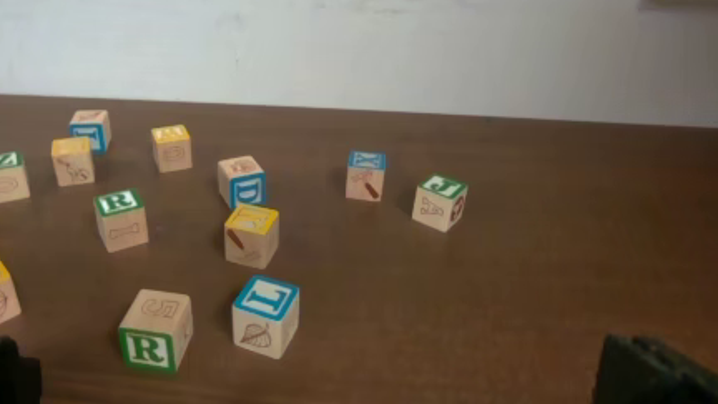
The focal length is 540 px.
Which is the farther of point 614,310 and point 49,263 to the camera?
point 614,310

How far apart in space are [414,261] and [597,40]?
14.36 inches

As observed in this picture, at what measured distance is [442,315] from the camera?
35.8cm

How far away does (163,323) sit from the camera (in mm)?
281

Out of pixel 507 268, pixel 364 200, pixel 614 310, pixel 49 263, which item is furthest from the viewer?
pixel 364 200

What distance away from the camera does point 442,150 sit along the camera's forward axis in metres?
0.559

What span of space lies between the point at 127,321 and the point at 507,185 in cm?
35.5

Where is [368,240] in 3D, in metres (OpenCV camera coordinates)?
(0.005, 0.029, 0.418)

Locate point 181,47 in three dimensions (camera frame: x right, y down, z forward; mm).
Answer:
(-197, -172, 573)

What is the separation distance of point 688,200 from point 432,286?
0.936ft

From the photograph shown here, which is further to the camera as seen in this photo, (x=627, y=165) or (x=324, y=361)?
(x=627, y=165)

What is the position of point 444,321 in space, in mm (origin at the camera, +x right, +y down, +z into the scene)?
(52, 75, 352)

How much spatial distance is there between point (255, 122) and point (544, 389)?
388 mm

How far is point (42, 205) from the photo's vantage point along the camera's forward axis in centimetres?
40.8

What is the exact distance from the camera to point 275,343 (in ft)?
0.990

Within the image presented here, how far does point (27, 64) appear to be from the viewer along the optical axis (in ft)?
1.864

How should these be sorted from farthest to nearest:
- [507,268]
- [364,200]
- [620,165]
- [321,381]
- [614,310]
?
[620,165] > [364,200] > [507,268] > [614,310] > [321,381]

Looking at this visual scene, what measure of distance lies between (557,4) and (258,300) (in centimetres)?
45.9

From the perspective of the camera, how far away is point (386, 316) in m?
0.350

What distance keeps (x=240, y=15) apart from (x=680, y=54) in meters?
0.474

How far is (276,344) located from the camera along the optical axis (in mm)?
302

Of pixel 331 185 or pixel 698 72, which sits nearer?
pixel 331 185

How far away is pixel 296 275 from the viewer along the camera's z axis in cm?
37.3
